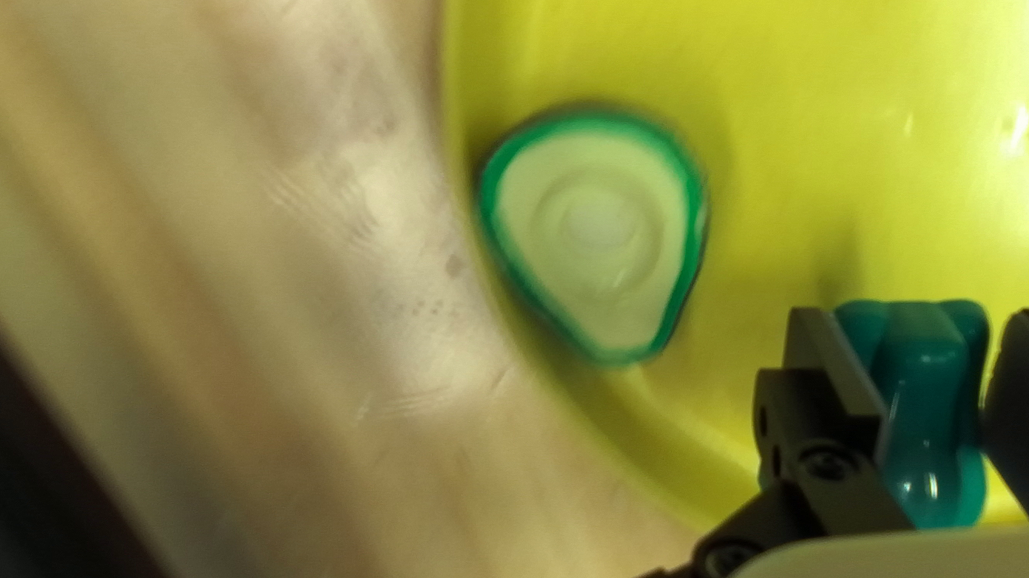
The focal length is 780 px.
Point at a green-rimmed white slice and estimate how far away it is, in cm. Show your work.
Location: (591, 181)
Edges: (514, 132), (683, 301)
Span in pixels = sqrt((683 - 514)^2 + (301 - 132)^2) = 239 px
Actual span ≈ 5.3 cm
Distance from the camera = focal length * actual span / span in pixels = 780 * 5.3 / 239 = 17.3 cm
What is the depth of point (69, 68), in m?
0.181
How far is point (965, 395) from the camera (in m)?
0.151
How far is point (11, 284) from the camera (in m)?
0.209
